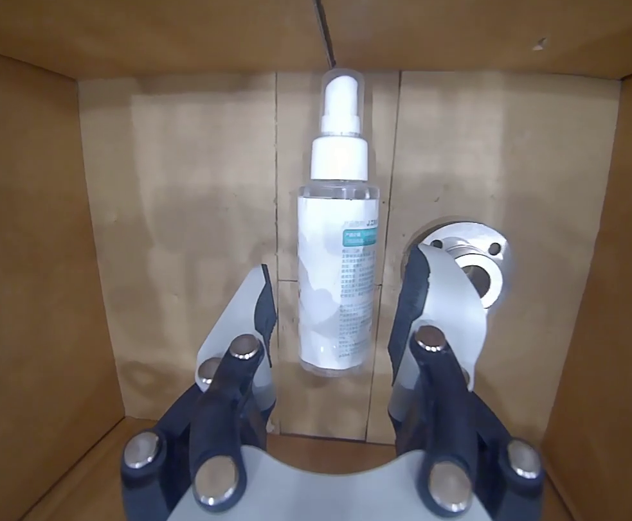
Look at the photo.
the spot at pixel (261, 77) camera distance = 15.9 cm
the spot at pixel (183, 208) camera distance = 18.3 cm
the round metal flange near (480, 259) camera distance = 13.9 cm
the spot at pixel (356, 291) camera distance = 14.2 cm
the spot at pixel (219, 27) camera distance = 12.1 cm
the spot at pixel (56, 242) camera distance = 17.2 cm
